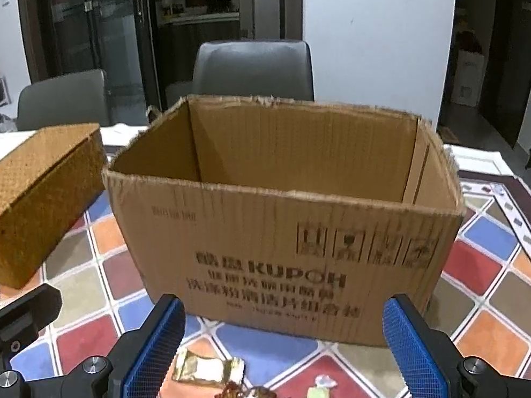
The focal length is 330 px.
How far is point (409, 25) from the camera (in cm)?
107.5
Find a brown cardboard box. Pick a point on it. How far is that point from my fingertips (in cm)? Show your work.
Where the fingertips would meet: at (286, 298), depth ~ 12.9 cm
Brown cardboard box: at (289, 217), depth ~ 18.3 cm
Ahead = object depth - fingertip depth = 18.3 - 12.9 = 5.4 cm
Right of the fingertips ~ 0.2 cm
Down from the fingertips ~ -3.1 cm
Total distance = sqrt(ahead**2 + right**2 + down**2) = sqrt(5.4**2 + 0.2**2 + (-3.1)**2) = 6.2 cm
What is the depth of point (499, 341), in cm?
24.8
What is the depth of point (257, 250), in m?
0.20
